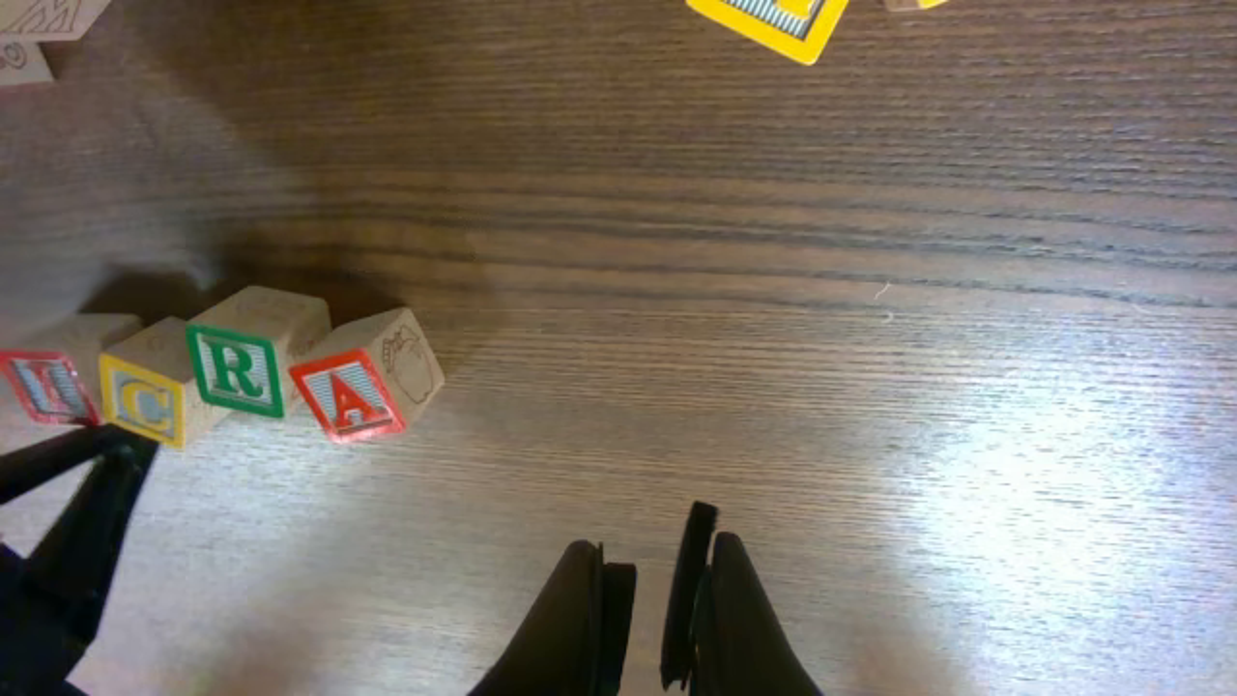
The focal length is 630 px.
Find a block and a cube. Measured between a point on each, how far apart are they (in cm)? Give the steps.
Block: at (368, 377), depth ≈ 18.9 cm
Cube: at (259, 329), depth ≈ 19.3 cm
Difference across the image ≈ 3.8 cm
Depth difference = 19.3 - 18.9 = 0.4 cm
Straight-line distance = √(difference across the image² + depth difference²) = √(3.8² + 0.4²) = 3.8 cm
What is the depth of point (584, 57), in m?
0.17
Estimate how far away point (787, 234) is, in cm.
18.0
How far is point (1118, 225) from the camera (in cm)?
16.4
